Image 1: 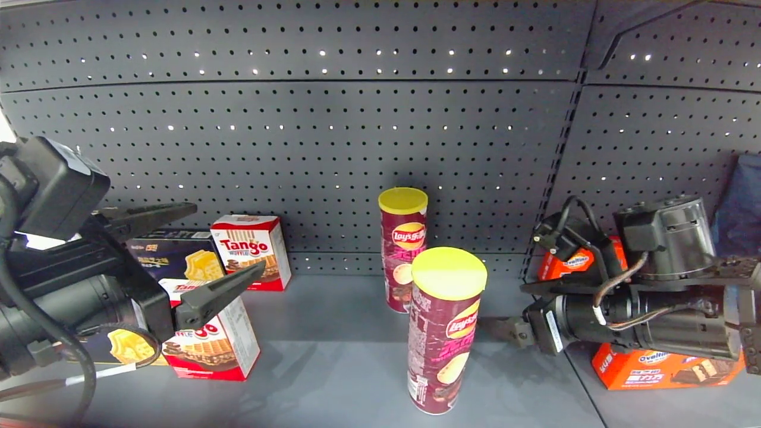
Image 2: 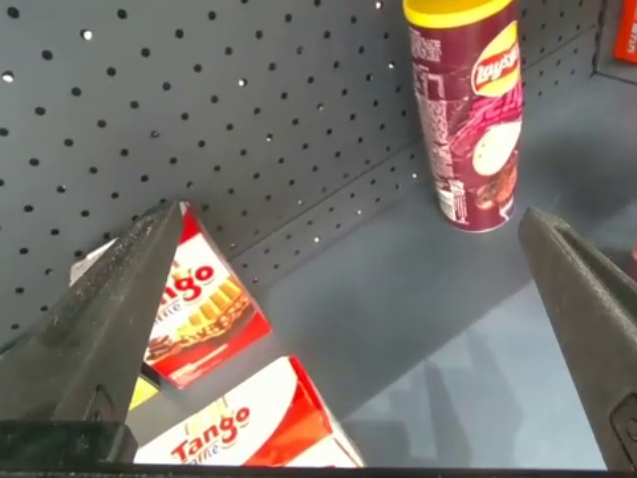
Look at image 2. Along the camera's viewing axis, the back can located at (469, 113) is 314 mm out.
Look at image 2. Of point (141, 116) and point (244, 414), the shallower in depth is point (244, 414).
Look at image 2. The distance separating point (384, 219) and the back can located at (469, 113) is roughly 155 mm.
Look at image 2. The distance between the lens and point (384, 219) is 446 mm.
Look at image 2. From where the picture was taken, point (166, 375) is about 359 mm away.
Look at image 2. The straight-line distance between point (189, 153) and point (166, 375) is 183 mm.
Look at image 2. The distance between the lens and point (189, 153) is 324 mm.
